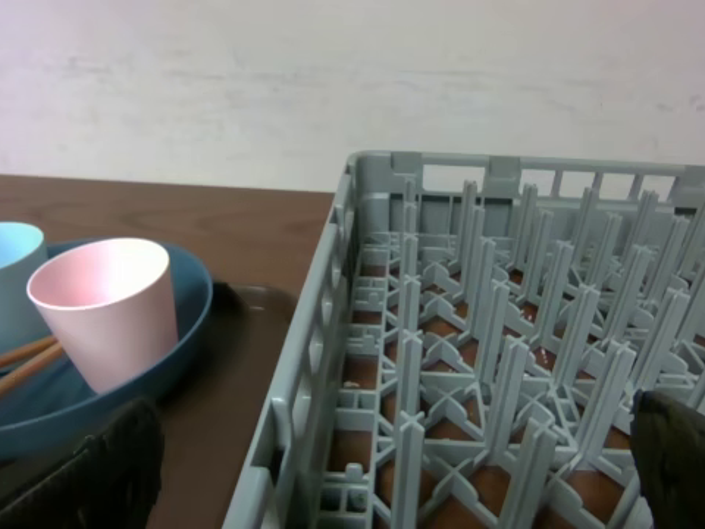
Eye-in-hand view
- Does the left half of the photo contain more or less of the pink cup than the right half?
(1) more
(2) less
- (1) more
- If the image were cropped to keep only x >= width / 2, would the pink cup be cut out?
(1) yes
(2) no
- (1) yes
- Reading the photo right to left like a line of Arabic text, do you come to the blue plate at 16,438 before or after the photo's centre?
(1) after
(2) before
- (1) after
